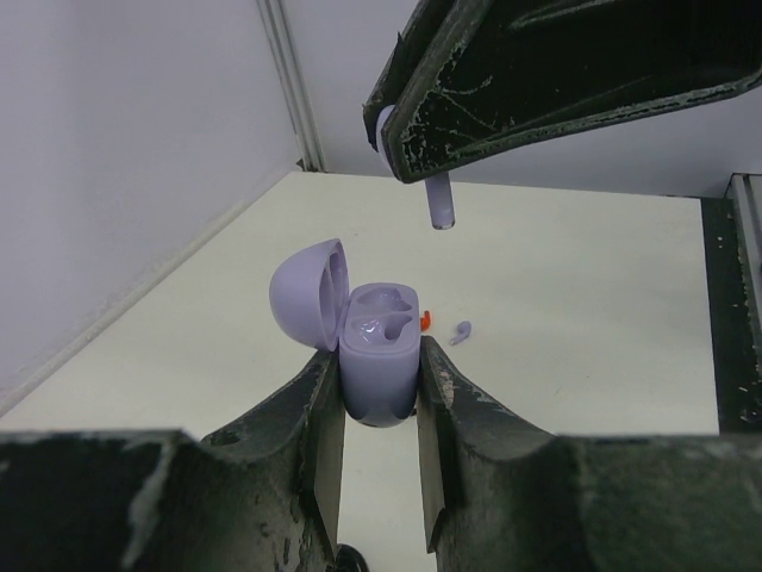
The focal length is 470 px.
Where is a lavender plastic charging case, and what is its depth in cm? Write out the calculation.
Position in the image: (372, 322)
Edge pixels: (301, 251), (414, 394)
Span in pixels = √((414 - 301)² + (394 - 251)²) = 182 px
Actual span ≈ 4.6 cm
Depth = focal length × actual span / span in pixels = 470 × 4.6 / 182 = 11.9 cm
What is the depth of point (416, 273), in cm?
61.0
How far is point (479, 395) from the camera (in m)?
0.097
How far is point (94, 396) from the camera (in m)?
0.522
